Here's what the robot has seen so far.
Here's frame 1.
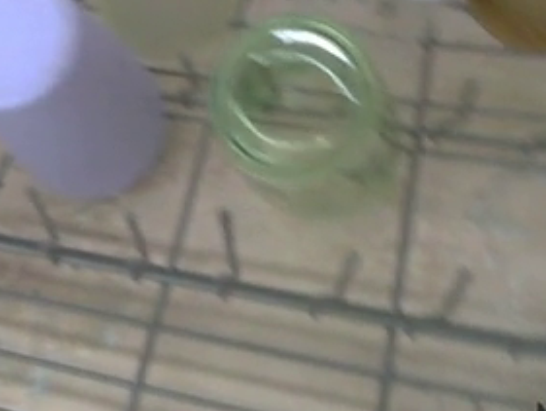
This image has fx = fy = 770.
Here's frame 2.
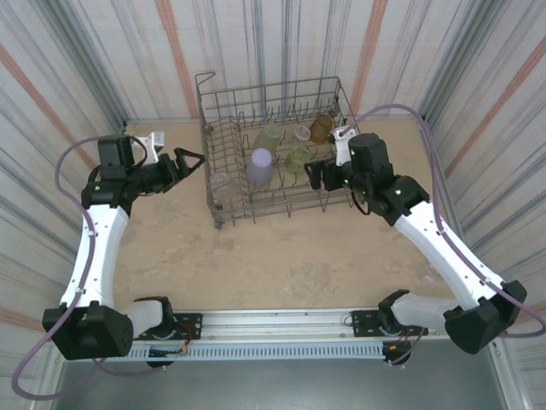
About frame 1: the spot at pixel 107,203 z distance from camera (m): 0.43
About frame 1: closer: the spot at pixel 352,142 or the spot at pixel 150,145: spot at pixel 352,142
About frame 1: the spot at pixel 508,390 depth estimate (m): 0.38
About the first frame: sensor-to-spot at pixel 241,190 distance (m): 0.44
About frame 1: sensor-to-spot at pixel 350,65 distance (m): 0.27
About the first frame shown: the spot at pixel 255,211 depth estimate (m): 0.43
